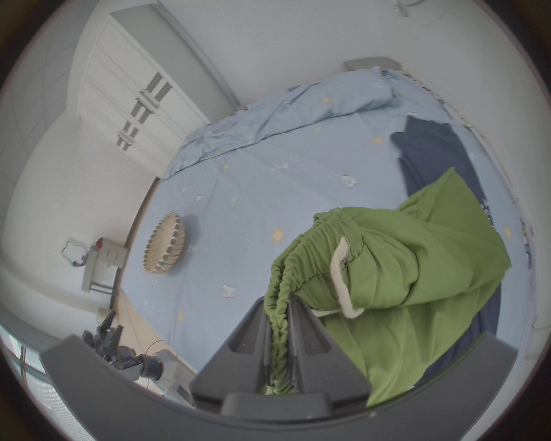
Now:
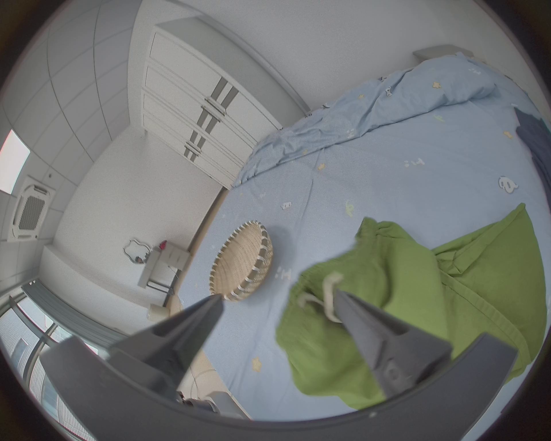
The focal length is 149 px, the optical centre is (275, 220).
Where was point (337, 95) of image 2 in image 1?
[266, 94]
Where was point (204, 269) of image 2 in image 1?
[139, 255]
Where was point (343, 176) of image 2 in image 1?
[236, 176]
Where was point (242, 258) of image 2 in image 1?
[167, 242]
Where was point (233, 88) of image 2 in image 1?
[167, 83]
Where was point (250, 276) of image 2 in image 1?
[167, 251]
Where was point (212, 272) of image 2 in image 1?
[145, 256]
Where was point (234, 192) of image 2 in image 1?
[164, 185]
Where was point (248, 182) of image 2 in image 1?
[175, 175]
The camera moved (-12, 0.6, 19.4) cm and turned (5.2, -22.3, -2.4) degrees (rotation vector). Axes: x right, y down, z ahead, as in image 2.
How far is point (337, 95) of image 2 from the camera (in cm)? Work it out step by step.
In image 1: (266, 94)
Lens distortion: too large to triangulate
Depth ≈ 107.6 cm
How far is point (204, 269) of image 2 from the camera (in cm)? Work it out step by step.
In image 1: (139, 255)
Lens distortion: too large to triangulate
Depth ≈ 75.7 cm
